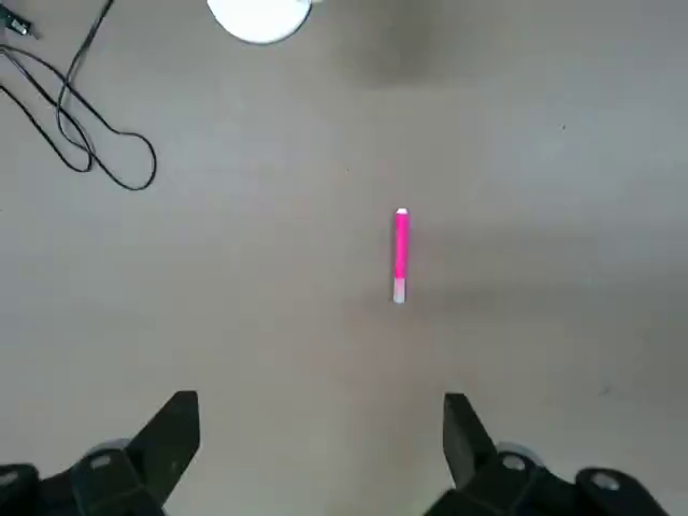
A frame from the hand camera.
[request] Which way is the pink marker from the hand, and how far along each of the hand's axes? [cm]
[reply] 7.7cm to the right, 0.8cm up and 43.3cm forward
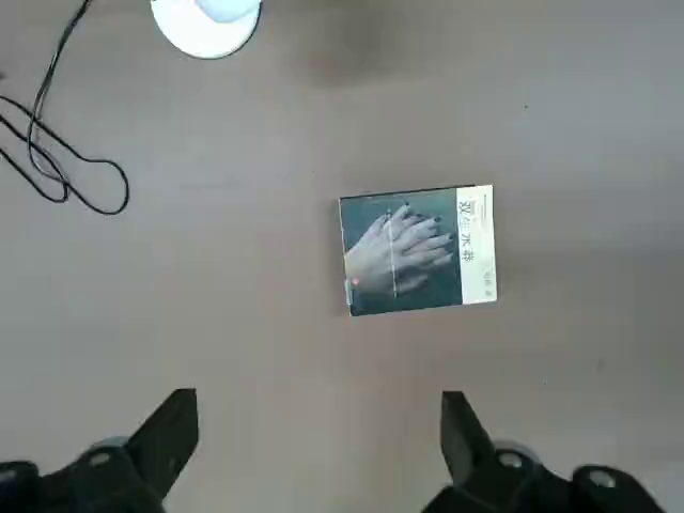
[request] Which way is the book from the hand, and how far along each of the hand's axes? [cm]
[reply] 10.1cm to the right, 1.1cm up and 42.5cm forward
